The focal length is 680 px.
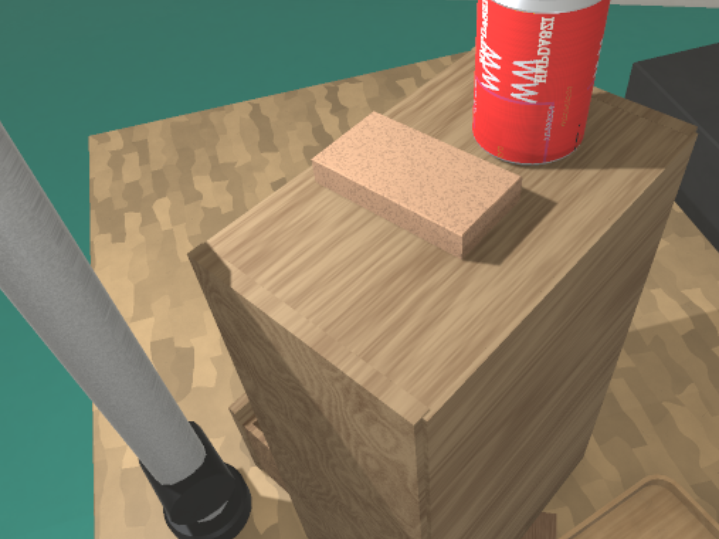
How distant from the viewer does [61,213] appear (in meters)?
2.582

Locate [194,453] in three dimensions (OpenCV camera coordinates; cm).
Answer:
(-16.3, 18.3, 67.2)

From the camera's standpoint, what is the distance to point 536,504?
70.2cm

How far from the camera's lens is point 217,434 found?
0.866 meters

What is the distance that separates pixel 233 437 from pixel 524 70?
24.83 inches

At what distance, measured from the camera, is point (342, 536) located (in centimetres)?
61.5

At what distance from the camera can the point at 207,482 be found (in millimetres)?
684

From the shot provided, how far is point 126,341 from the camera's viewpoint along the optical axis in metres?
0.538

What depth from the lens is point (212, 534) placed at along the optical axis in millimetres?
744

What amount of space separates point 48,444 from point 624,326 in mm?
1792

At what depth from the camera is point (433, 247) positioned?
0.398m

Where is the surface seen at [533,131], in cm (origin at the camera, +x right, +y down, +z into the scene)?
(10.7, -8.4, 41.3)

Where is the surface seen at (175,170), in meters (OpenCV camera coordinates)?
(-0.330, -0.176, 1.233)

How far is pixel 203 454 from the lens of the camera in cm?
69.6

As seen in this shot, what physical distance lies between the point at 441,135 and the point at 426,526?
0.855ft
